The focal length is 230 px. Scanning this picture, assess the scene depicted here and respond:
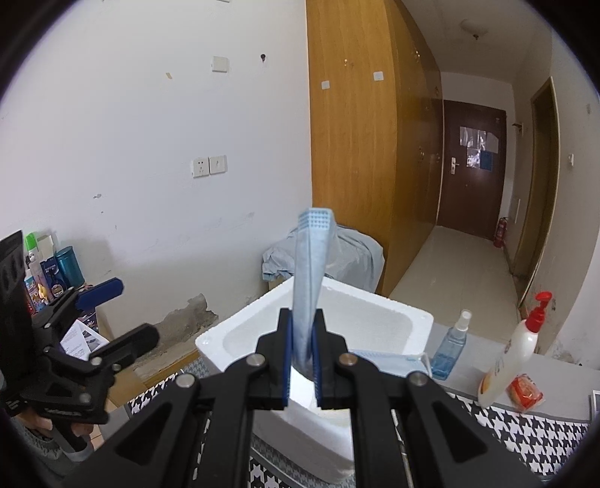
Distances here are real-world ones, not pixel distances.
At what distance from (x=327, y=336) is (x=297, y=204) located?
4.705ft

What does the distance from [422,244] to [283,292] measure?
8.666 ft

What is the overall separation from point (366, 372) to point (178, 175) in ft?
3.346

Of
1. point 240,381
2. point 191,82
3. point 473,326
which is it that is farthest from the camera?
point 473,326

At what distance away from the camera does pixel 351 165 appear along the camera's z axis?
1299mm

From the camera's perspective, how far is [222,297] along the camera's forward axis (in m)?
1.209

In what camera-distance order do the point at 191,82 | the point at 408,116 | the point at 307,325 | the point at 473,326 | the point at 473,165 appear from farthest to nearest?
the point at 473,165, the point at 473,326, the point at 408,116, the point at 191,82, the point at 307,325

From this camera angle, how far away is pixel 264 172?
3.948 ft

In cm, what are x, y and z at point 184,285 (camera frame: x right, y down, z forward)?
(-56.2, 14.5, 100.7)

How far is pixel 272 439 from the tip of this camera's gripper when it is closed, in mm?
170

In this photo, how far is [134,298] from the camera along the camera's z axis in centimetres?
81.2

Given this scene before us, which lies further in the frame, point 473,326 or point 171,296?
point 473,326

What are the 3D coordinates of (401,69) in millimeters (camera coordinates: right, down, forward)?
(605, -1117, 939)

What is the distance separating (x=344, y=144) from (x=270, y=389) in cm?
142.9

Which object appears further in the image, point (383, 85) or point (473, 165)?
point (473, 165)

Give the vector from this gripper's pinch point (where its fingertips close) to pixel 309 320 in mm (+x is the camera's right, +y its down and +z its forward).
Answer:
(3, -6, -24)

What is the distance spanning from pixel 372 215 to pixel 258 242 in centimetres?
69.8

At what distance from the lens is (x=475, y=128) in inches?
88.02

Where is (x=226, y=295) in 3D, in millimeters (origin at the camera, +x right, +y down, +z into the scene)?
(-414, 227, 1234)

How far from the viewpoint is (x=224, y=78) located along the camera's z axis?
81.6 cm

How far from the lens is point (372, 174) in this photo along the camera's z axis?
4.062ft

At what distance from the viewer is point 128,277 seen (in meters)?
0.774

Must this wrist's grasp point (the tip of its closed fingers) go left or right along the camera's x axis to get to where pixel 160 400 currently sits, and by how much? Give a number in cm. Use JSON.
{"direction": "left", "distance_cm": 4.6}

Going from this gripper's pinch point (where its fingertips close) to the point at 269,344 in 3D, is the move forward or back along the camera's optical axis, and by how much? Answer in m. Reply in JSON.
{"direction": "back", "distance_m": 0.038}

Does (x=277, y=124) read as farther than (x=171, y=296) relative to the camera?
Yes

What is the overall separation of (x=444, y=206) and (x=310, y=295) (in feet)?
12.481

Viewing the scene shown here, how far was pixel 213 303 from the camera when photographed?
1169mm
